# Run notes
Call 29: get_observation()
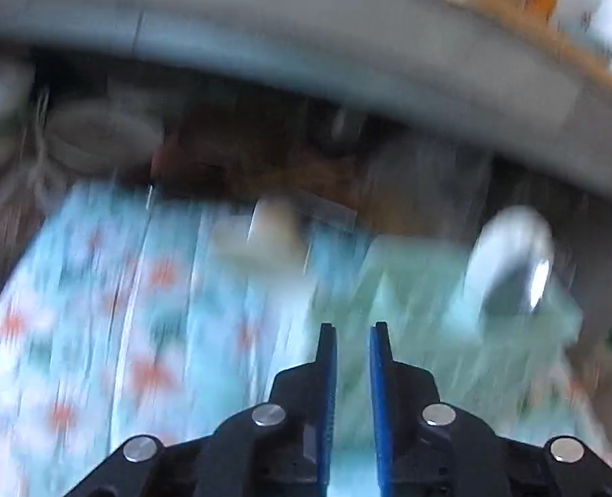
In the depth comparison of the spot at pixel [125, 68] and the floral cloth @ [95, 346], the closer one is the floral cloth @ [95, 346].
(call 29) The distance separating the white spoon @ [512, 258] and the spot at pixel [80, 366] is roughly 11.8in.
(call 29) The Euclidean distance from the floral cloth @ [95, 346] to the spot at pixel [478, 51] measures 14.1in.
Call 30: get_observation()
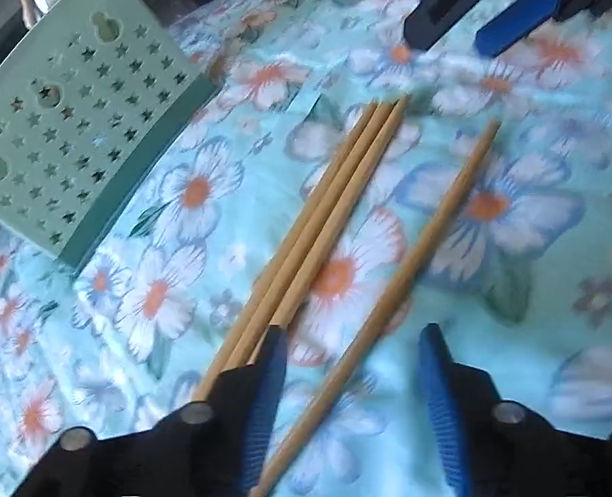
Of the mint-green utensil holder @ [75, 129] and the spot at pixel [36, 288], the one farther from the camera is the spot at pixel [36, 288].
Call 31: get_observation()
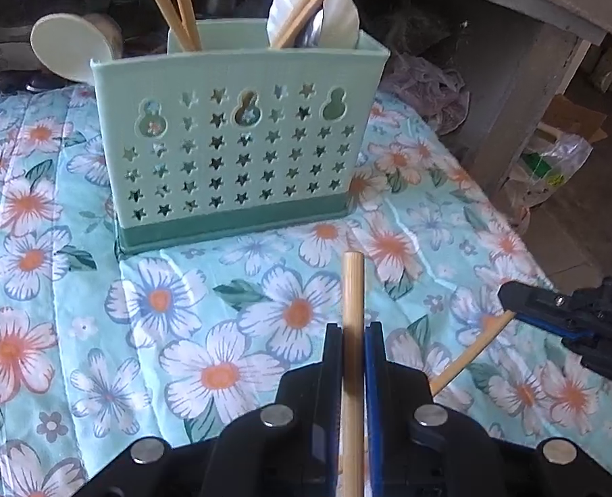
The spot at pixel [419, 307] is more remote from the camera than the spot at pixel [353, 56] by 2.0in.
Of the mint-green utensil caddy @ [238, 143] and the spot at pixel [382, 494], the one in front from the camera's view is the spot at pixel [382, 494].
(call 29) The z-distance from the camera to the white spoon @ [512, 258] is 9.5in.
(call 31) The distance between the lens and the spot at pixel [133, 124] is 8.5in.
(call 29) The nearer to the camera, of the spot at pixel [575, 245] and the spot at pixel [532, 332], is the spot at pixel [532, 332].
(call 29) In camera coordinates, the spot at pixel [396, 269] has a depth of 9.6in.
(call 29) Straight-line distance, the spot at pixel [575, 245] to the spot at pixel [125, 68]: 35.5in.
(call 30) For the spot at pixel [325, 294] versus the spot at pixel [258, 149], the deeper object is the spot at pixel [258, 149].
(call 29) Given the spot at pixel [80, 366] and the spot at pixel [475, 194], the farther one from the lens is the spot at pixel [475, 194].
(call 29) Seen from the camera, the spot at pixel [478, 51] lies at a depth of 10.5in.
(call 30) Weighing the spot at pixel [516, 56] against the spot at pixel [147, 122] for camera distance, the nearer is the spot at pixel [516, 56].
